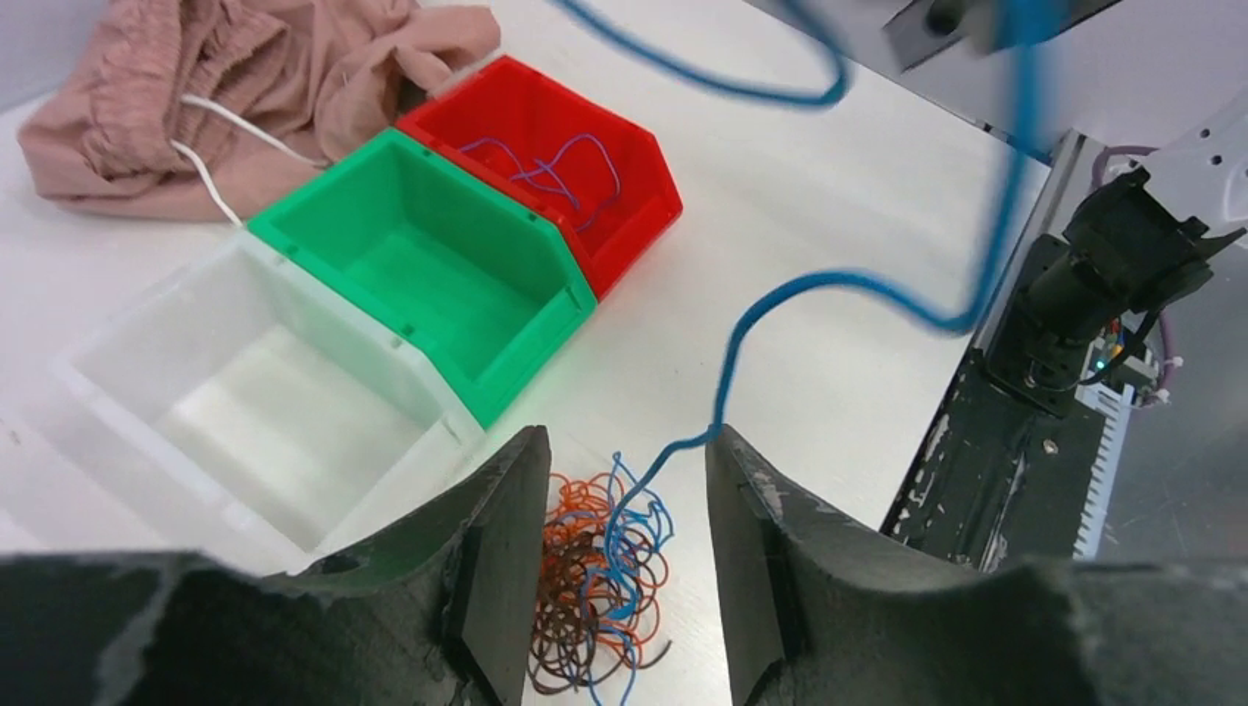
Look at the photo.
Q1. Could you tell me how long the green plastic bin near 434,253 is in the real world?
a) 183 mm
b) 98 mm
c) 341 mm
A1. a)

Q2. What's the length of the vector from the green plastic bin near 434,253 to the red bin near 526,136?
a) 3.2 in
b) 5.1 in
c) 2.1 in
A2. b)

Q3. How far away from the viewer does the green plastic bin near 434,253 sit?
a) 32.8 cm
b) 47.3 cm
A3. b)

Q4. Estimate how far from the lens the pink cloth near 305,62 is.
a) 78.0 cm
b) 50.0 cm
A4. b)

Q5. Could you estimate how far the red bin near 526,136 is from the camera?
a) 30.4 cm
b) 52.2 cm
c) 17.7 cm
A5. b)

